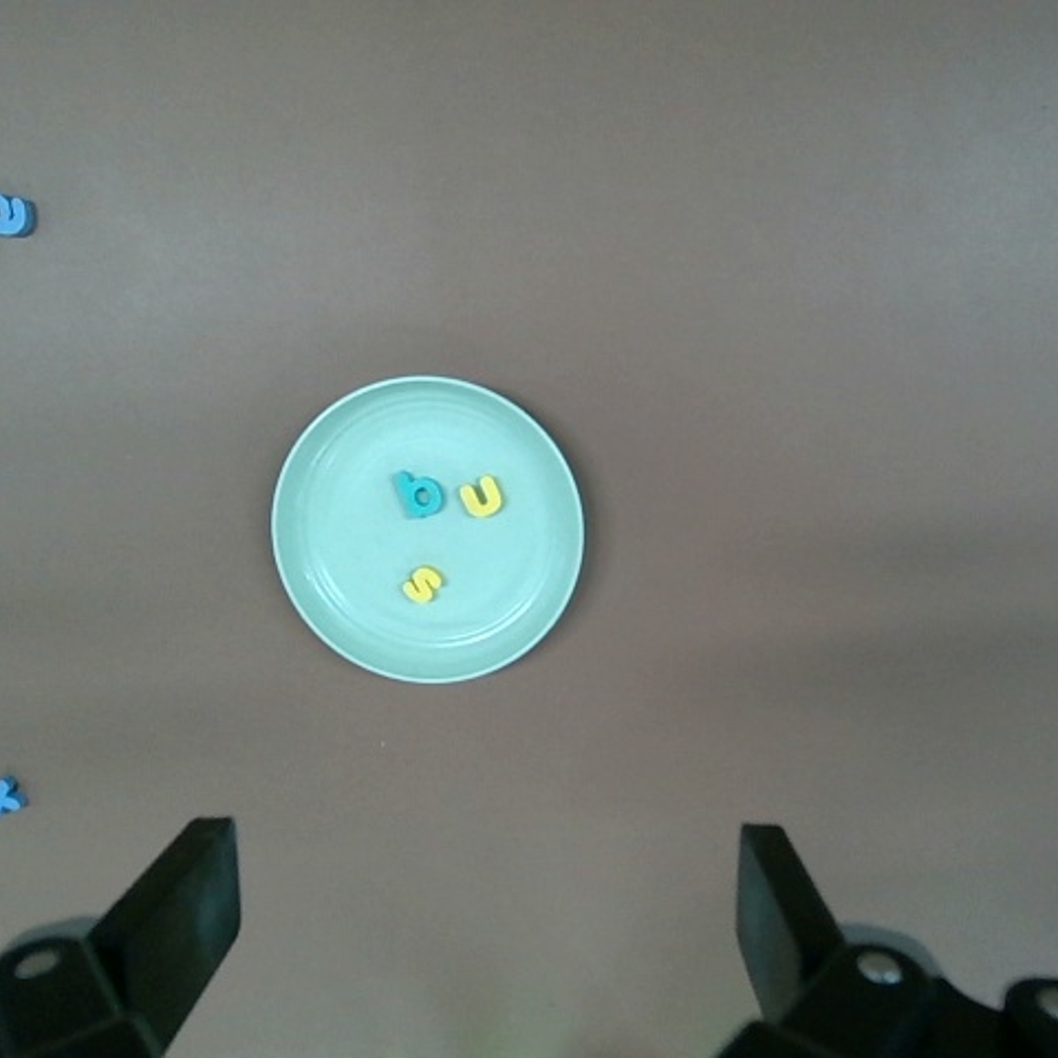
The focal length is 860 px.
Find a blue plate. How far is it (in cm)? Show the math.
Position in the image: (358, 534)
Endpoints: (272, 530), (583, 530)
Span in the image = 583 - 272 = 311 px
Real span ≈ 19.8 cm
Depth = focal length × real span / span in the image = 860 × 19.8 / 311 = 54.8 cm
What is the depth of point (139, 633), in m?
0.584
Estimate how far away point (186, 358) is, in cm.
54.6
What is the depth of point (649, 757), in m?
0.594
